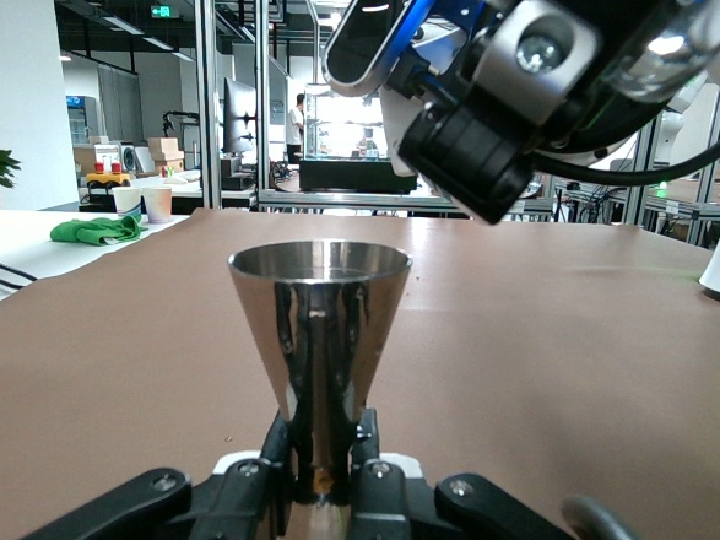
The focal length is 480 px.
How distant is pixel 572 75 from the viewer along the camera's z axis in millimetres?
158

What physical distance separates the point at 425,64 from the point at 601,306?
537mm

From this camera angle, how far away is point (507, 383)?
41.8 cm

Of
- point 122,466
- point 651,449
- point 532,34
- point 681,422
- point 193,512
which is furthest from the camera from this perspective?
point 681,422

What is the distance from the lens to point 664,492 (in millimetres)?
288

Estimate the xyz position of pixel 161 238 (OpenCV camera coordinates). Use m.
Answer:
(-0.405, -0.064, 0.964)

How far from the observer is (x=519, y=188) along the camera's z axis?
184 millimetres

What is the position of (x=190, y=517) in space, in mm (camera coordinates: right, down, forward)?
(-39, 57, 107)

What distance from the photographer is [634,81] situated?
17.3 cm

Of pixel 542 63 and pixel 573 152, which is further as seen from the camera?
pixel 573 152

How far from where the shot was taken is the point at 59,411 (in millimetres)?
349

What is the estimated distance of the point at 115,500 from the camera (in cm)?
10.4

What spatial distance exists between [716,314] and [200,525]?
0.716 m

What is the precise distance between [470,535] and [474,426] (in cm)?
26.4

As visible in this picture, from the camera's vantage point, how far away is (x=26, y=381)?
39.1 centimetres

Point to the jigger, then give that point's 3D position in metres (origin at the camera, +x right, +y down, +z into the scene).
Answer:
(320, 322), at (-0.008, 0.011, 0.102)

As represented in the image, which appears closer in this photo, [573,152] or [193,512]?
[193,512]

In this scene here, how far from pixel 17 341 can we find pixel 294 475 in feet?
1.516
